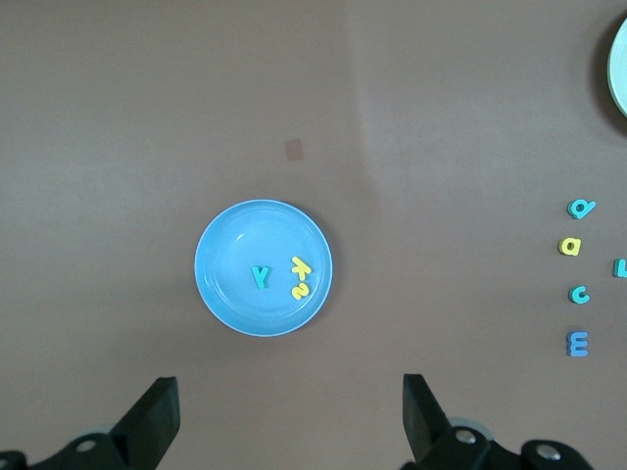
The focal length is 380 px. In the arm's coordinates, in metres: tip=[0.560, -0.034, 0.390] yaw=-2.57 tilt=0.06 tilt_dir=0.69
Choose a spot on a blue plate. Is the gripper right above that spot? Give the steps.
Blue plate: at (260, 234)
Going straight down, the gripper lands at: (324, 257)
Error right in the picture ≈ -0.094 m
Error up in the picture ≈ 0.033 m
Picture right, in the arm's axes = (cos(yaw), sin(yaw)) = (cos(-2.57), sin(-2.57)) = (-0.841, -0.541)
Picture up, in the arm's axes = (-sin(yaw), cos(yaw)) = (0.541, -0.841)
Move = error right * picture right + error up * picture up = -0.094 * (-0.841, -0.541) + 0.033 * (0.541, -0.841) = (0.097, 0.023) m
Target = tip + move = (0.560, -0.034) + (0.097, 0.023) = (0.657, -0.011) m
Distance to move = sqrt(0.097^2 + 0.023^2) = 0.100 m
Lined up (within 0.02 m)? 0.100 >= 0.02, so no
